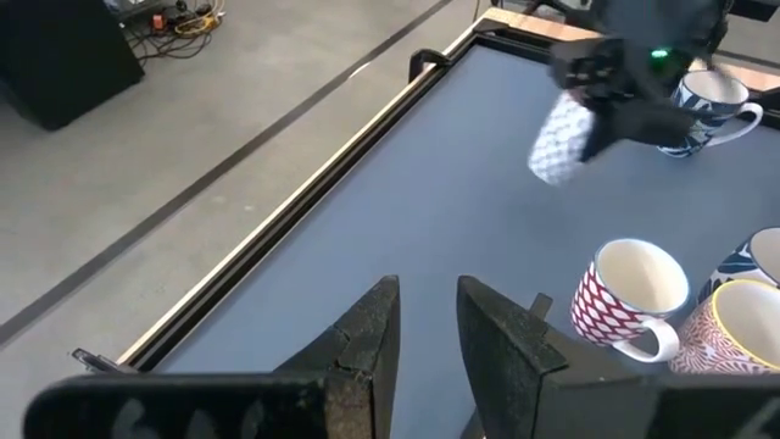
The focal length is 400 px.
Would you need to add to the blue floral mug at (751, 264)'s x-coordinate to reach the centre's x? no
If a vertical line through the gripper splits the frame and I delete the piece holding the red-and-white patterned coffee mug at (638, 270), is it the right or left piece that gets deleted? right
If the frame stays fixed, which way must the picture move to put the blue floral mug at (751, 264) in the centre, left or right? left
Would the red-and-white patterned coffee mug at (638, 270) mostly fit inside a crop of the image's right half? yes
